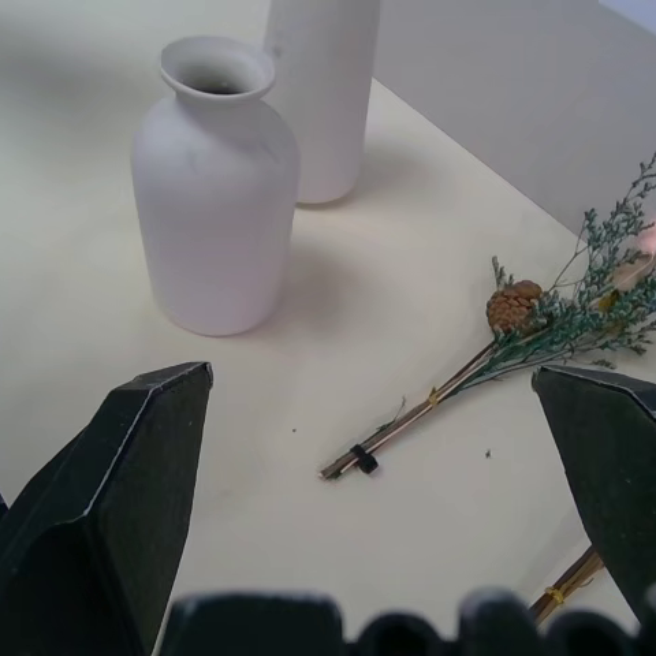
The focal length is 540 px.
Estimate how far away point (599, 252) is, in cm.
39.5
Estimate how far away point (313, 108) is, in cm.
33.4
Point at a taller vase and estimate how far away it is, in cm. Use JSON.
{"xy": [216, 157], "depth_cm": 22.7}
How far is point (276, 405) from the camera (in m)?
0.288
